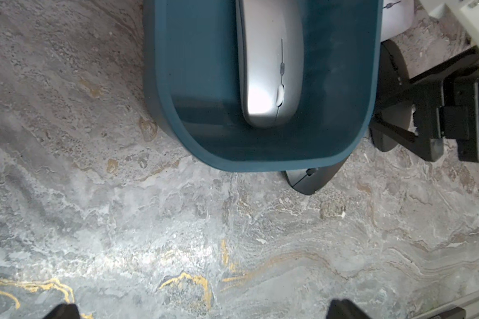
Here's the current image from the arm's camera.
1. vertical offset of the silver mouse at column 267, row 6 from the tool axis in the gripper's own frame? Give it in centimeters. Roughly is fine.
9 up
2. How far should you strafe to line up with the silver mouse? Give it in centimeters. Roughly is fine.
4 right
3. What's the z-distance of the silver mouse from the camera? Give it in centimeters. Roughly is fine. Just the number.
20
